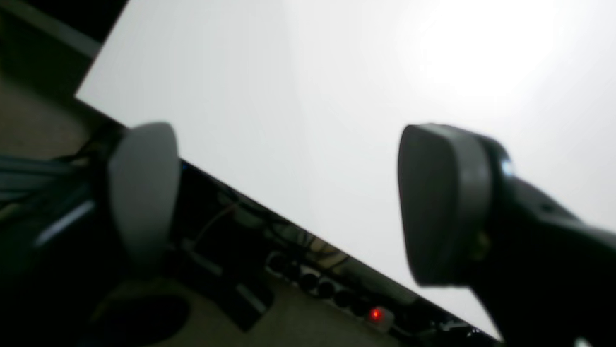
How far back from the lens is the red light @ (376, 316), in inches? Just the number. 33.5
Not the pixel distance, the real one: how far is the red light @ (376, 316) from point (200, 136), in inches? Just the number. 29.2
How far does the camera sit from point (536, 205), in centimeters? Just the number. 7.5
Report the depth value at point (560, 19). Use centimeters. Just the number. 21.7
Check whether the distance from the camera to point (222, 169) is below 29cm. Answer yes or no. Yes
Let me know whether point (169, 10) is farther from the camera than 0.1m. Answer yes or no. Yes
